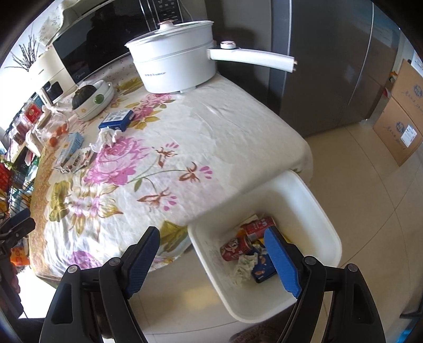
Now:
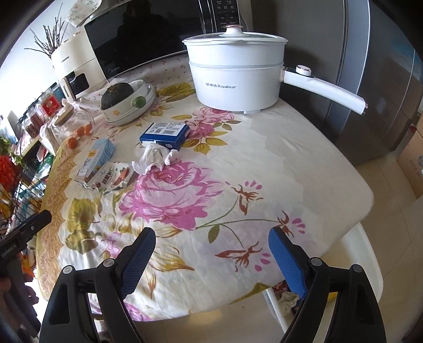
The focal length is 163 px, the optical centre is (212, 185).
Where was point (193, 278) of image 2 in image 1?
[122, 220]
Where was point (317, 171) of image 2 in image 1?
[234, 127]
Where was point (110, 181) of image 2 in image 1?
[79, 163]
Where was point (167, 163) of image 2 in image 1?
[114, 140]
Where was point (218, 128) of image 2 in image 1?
[156, 108]
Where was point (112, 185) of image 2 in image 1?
[80, 165]
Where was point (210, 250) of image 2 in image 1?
[134, 197]
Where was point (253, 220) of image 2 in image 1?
[167, 171]
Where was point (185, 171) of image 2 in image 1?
[126, 144]
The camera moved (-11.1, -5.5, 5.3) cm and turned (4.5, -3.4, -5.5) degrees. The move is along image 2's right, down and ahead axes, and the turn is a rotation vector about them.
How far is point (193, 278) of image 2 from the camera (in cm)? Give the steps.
In image 1: (122, 220)
Lens distortion: too large to triangulate
Depth by eye ≈ 17.6 cm
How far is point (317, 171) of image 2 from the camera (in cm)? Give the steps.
In image 1: (234, 127)
Lens distortion: too large to triangulate
Depth by eye ≈ 23.6 cm
